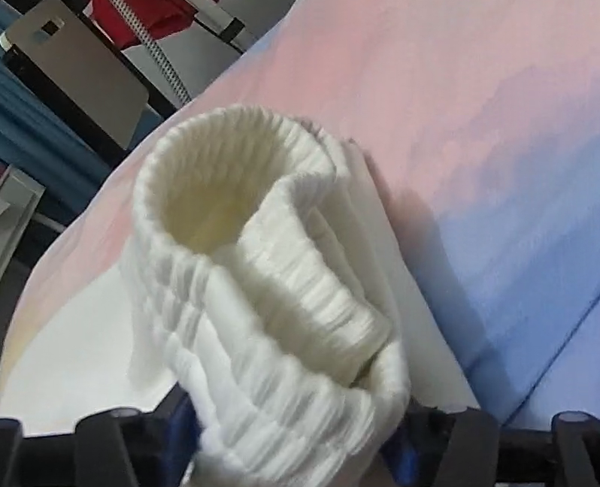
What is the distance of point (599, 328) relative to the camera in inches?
6.37

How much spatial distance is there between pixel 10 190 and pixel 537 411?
2.030 metres

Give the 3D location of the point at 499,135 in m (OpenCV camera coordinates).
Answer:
(0.091, -0.050, 0.242)

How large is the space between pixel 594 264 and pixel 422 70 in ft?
0.591

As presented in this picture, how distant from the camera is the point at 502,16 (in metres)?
0.282

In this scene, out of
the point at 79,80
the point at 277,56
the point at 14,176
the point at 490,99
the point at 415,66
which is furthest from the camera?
the point at 14,176

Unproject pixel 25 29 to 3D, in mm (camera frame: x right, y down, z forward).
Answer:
(-565, -450, 1003)

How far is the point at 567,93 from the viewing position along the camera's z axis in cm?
22.2

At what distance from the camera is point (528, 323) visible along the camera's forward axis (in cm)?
18.4

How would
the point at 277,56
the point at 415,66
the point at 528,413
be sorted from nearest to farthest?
the point at 528,413
the point at 415,66
the point at 277,56

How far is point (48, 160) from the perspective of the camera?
1.979 metres

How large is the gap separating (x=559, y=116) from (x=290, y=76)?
275 millimetres

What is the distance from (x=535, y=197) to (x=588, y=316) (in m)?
0.060

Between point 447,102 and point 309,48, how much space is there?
8.04 inches

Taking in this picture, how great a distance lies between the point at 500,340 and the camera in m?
0.188

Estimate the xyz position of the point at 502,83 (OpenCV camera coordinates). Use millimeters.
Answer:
(100, -79, 256)

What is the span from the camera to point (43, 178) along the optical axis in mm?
2023

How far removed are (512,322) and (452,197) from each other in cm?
7.4

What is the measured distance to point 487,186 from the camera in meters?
0.232

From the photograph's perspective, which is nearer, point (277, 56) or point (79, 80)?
point (277, 56)

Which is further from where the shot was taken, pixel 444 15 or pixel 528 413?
pixel 444 15

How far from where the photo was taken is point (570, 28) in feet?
0.785

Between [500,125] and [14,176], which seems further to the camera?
[14,176]
